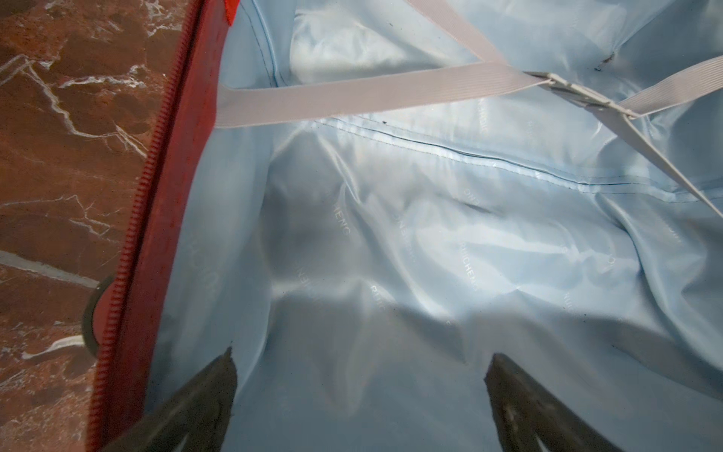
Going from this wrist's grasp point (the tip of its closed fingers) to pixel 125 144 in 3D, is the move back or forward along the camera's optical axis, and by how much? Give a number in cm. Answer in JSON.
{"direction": "forward", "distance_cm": 10.0}

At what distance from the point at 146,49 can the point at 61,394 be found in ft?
0.799

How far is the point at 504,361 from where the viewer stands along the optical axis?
3.36 inches

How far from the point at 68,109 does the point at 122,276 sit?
0.680 ft

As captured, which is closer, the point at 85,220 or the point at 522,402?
the point at 522,402

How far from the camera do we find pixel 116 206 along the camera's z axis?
0.187 m

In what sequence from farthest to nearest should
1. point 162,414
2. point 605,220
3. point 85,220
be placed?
1. point 605,220
2. point 85,220
3. point 162,414

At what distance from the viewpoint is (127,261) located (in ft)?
0.264

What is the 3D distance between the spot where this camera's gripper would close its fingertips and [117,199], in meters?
0.214

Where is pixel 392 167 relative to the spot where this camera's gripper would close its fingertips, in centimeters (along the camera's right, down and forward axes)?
(2.7, -9.5, 11.5)

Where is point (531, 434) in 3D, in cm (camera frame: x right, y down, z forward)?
(5.0, 5.7, 7.3)

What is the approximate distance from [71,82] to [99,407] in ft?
0.799

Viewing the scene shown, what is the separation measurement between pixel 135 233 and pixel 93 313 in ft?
0.484

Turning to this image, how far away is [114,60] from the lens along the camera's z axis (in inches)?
8.01

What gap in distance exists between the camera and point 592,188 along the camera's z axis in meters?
0.256

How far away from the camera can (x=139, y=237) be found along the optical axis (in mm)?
83

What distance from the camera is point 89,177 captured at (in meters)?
0.187

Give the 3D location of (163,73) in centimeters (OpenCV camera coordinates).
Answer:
(-16.3, -11.7, 21.0)

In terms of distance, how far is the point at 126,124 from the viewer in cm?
19.8

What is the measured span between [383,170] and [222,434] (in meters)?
0.176

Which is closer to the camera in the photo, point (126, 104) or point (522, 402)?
point (522, 402)

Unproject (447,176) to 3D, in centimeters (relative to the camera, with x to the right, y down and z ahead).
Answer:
(7.5, -3.8, 21.7)

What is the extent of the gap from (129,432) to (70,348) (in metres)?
0.173

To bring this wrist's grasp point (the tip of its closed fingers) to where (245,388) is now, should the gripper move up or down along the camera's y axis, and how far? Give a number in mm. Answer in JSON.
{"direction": "down", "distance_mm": 62}

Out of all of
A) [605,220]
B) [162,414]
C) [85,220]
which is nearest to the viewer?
[162,414]

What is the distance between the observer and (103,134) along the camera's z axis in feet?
0.634
